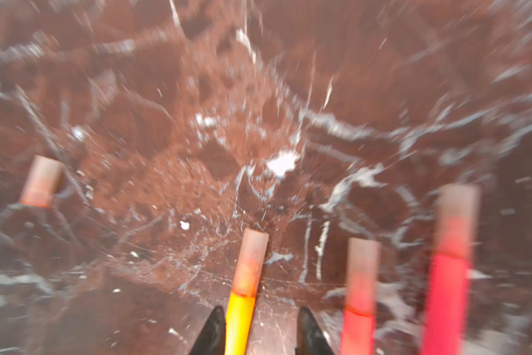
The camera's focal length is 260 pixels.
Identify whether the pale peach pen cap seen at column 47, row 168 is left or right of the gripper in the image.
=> Left.
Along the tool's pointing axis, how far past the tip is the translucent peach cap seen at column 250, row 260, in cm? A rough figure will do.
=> About 5 cm.
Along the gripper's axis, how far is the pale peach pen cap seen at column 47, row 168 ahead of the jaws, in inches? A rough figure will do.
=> About 5 in.
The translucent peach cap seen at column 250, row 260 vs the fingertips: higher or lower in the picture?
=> Higher.
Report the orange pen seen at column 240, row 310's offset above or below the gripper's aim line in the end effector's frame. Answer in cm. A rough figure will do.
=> Down 5 cm.
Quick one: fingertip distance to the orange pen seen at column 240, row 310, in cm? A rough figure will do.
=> About 6 cm.
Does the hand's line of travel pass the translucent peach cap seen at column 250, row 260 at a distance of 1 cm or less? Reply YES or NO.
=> NO.
